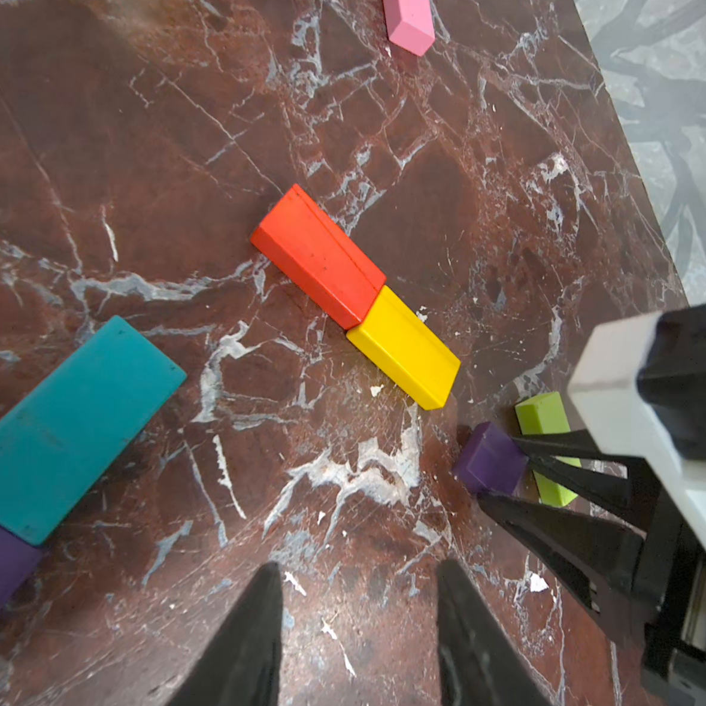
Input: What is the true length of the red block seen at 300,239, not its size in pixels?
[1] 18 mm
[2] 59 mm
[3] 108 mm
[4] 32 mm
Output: 2
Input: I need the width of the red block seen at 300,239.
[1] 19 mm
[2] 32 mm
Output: 2
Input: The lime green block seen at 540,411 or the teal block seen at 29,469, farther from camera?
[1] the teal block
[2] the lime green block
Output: 2
